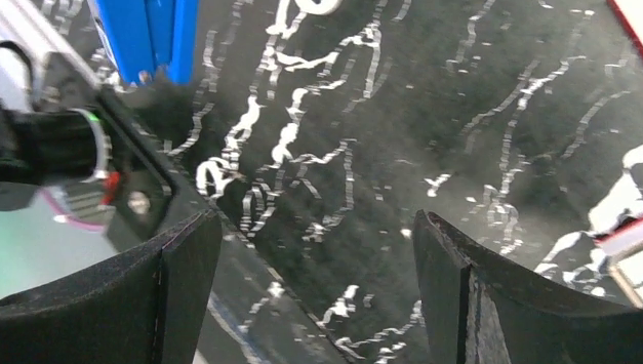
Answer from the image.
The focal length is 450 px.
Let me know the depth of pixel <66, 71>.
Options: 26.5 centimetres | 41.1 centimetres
41.1 centimetres
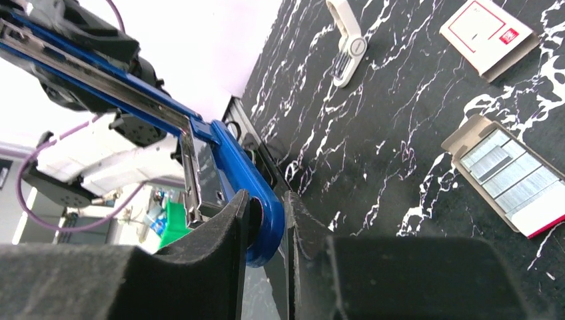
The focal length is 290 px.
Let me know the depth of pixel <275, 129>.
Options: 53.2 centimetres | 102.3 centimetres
53.2 centimetres
